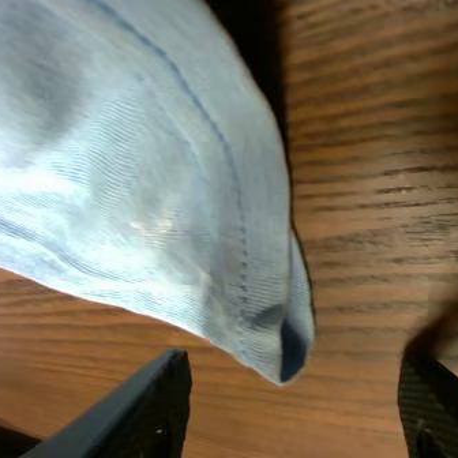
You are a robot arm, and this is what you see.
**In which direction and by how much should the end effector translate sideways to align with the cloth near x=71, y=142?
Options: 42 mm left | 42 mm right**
42 mm left

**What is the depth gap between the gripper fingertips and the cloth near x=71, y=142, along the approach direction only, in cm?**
0.9 cm.

